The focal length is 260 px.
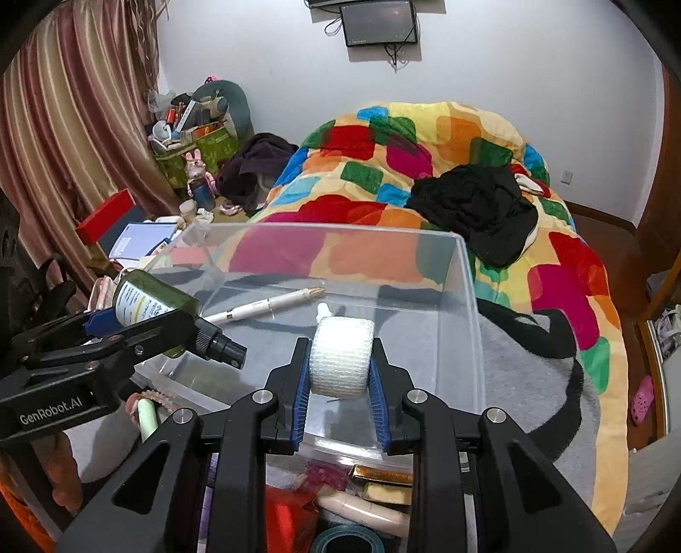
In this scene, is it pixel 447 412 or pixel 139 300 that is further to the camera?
pixel 139 300

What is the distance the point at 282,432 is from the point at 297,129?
1.847m

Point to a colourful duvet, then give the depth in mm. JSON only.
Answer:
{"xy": [426, 170], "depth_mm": 652}

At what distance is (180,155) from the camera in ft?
4.513

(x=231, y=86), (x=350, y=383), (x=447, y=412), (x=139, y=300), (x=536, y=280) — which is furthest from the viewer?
(x=231, y=86)

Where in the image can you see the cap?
(324,309)

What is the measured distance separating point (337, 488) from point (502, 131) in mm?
888

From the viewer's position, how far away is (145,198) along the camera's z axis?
4.592ft

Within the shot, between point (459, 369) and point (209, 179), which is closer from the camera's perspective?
point (459, 369)

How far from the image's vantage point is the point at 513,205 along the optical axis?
0.480 metres

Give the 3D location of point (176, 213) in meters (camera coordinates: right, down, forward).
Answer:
(-1.129, -0.494, 1.591)

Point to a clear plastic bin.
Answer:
[473, 323]

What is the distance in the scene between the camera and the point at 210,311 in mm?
251

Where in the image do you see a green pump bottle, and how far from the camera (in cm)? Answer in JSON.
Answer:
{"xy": [149, 302], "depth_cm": 12.2}

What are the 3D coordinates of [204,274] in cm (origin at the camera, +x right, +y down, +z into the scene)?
(-14.2, -0.9, 26.3)

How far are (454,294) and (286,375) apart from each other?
13.4 cm

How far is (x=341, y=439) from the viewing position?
15.1cm

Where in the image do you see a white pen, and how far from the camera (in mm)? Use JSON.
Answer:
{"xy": [264, 304], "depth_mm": 233}

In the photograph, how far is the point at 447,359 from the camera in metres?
0.163

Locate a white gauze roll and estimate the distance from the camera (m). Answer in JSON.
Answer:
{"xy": [341, 357], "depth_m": 0.101}

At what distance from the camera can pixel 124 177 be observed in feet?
4.054

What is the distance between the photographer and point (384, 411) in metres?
0.071

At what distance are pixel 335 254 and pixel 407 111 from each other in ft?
2.262
